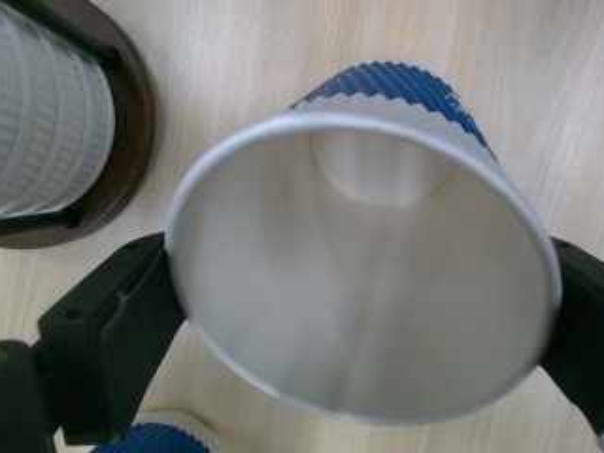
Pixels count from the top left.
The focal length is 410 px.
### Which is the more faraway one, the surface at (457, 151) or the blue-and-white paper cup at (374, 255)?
The blue-and-white paper cup at (374, 255).

